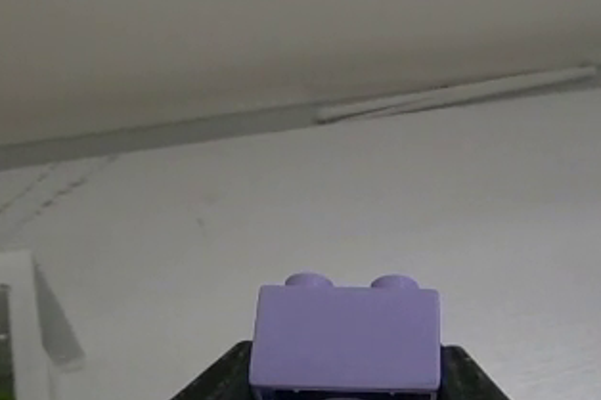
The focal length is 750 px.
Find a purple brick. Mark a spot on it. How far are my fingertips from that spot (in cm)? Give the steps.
Where the fingertips would meet: at (347, 358), depth ≈ 14.9 cm
Purple brick: at (343, 372), depth ≈ 12.2 cm
Ahead = object depth − fingertip depth = 12.2 − 14.9 = -2.7 cm
Right of the fingertips ≈ 0.0 cm
Down from the fingertips ≈ -0.1 cm
Straight-line distance = √(ahead² + right² + down²) = √((-2.7)² + 0.0² + (-0.1)²) = 2.7 cm
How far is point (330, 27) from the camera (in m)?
0.504
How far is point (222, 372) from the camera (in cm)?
12.5
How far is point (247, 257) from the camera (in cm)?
48.1
